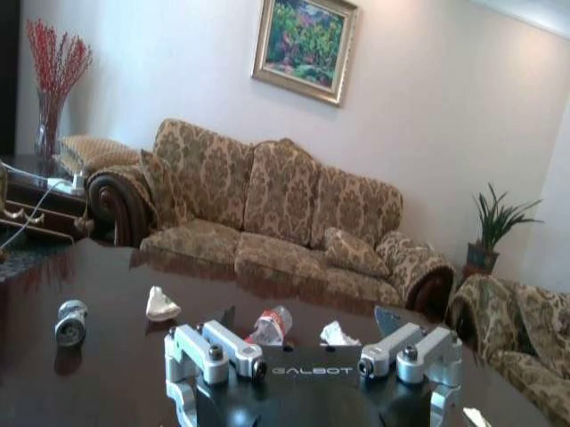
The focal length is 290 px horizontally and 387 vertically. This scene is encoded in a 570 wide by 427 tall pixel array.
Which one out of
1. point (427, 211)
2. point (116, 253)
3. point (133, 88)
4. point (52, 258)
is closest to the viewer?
point (52, 258)

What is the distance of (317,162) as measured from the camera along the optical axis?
2644 millimetres

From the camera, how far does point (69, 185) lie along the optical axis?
1.707m

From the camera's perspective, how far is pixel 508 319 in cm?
156.8

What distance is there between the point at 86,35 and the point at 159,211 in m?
1.474

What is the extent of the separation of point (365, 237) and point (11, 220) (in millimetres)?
2361

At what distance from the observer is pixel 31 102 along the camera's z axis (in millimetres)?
2334

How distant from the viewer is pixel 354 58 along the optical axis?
2573mm

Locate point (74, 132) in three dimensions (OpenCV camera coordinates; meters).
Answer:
(-1.781, -0.532, 2.384)

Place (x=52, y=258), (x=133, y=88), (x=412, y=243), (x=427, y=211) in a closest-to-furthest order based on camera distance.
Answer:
(x=52, y=258)
(x=412, y=243)
(x=133, y=88)
(x=427, y=211)

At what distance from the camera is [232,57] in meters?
2.465

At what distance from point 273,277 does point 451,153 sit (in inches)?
82.59

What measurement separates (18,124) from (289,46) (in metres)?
2.281

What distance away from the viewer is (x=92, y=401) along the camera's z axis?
554 mm

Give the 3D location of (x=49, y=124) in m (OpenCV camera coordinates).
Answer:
(-1.813, -0.526, 2.174)

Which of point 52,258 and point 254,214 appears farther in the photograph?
point 254,214

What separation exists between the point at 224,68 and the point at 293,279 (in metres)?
1.556

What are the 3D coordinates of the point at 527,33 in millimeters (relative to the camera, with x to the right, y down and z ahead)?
(2242, -1296, 2709)

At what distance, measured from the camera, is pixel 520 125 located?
280.9cm

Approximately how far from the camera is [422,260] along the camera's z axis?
6.217 feet

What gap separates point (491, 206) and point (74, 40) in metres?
3.887

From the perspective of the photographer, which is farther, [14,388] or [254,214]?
[254,214]

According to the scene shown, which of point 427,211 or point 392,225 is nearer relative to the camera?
point 392,225
